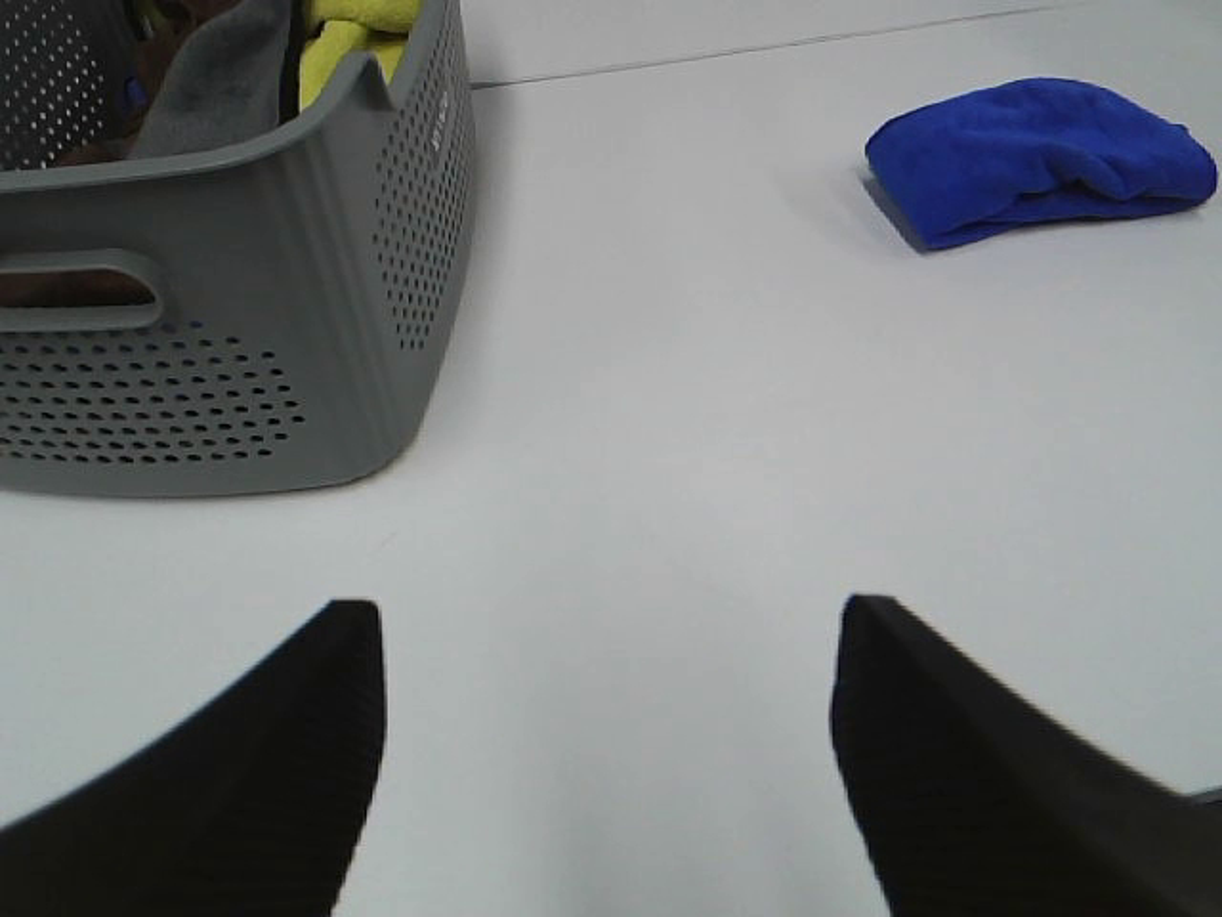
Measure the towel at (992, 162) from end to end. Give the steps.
Physical size ≈ 18.0 cm
Endpoints: (880, 180), (1189, 131)
Size in the image = sqrt((1189 - 880)^2 + (180 - 131)^2) = 313 px
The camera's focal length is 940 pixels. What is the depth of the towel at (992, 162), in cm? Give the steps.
Depth = focal length * physical size / size in the image = 940 * 18.0 / 313 = 54.1 cm
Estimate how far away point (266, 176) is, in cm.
31.8
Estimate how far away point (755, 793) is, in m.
0.35
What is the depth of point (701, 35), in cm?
73.8
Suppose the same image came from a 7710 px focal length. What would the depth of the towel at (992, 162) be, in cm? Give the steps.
Depth = focal length * physical size / size in the image = 7710 * 18.0 / 313 = 443.4 cm
